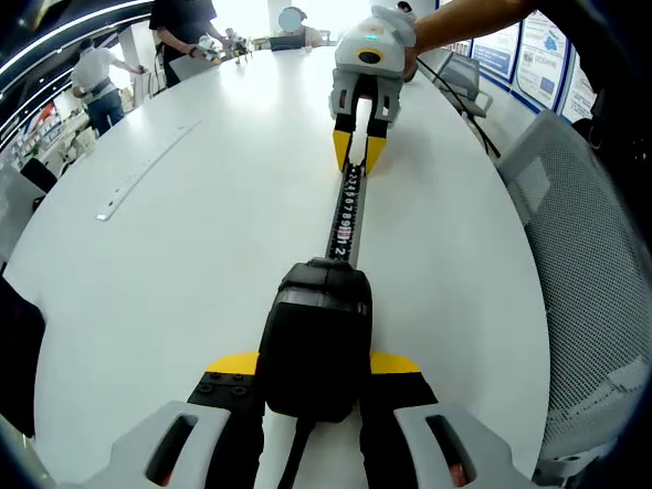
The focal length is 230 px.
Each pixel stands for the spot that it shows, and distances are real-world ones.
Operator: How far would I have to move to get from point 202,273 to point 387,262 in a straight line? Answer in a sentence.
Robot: Measured point to point, point 202,273 and point 387,262 are 169 mm apart.
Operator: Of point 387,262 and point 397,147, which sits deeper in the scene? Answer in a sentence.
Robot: Of the two, point 387,262 and point 397,147, the farther is point 397,147.
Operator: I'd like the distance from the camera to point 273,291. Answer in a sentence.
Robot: From the lens, point 273,291 is about 185 mm away.
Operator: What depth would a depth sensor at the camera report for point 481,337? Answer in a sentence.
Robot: Relative to the camera, point 481,337 sits at a depth of 160 mm.
